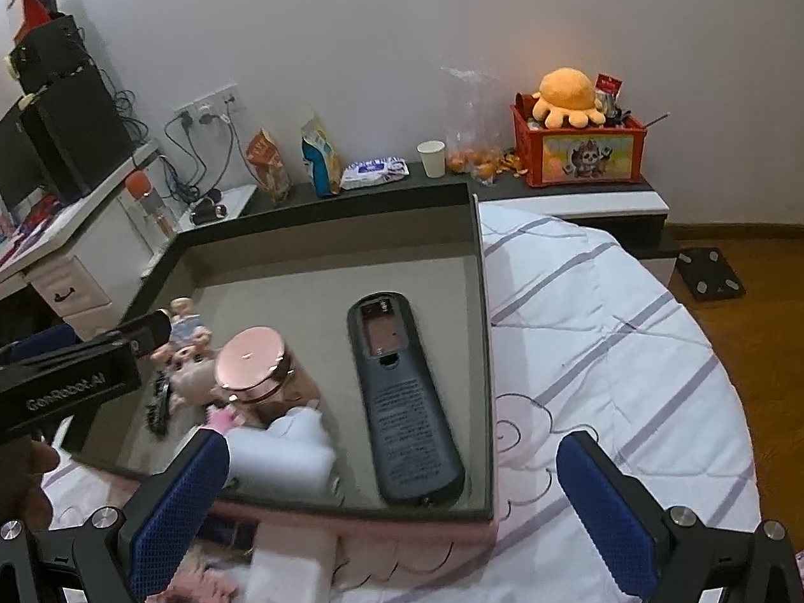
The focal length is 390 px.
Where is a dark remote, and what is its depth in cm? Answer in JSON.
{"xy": [404, 397], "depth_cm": 21.8}
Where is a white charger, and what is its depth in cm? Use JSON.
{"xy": [290, 575], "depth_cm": 16.0}
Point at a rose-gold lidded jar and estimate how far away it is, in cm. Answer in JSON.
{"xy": [251, 365], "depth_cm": 20.7}
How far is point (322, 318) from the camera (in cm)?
29.4
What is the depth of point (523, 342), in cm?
24.2
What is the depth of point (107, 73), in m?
0.85
